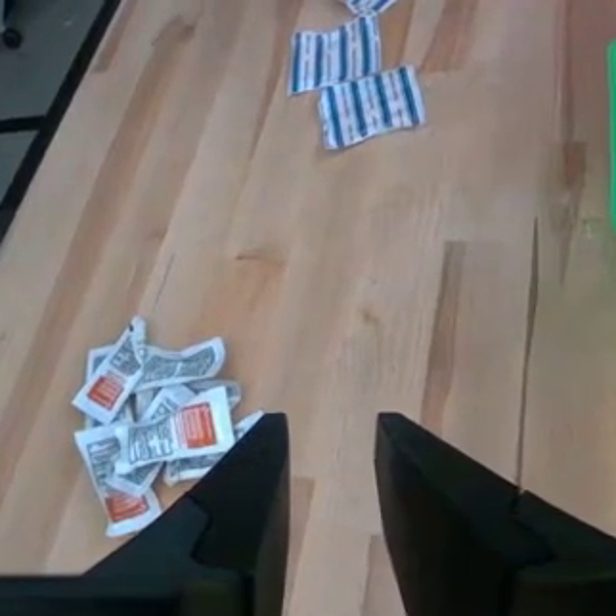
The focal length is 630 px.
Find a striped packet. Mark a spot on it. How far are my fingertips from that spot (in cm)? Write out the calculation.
Where the fingertips would meet: pixel (346, 446), depth ≈ 10.9 cm
Striped packet: pixel (372, 106), depth ≈ 39.1 cm
Forward = object depth - fingertip depth = 39.1 - 10.9 = 28.2 cm
Right of the fingertips ≈ 4.3 cm
Down from the fingertips ≈ -16.6 cm
Straight-line distance = sqrt(forward^2 + right^2 + down^2) = sqrt(28.2^2 + 4.3^2 + (-16.6)^2) = 33.0 cm
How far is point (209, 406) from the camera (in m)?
0.31
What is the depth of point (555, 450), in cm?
26.4
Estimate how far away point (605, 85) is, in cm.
34.2
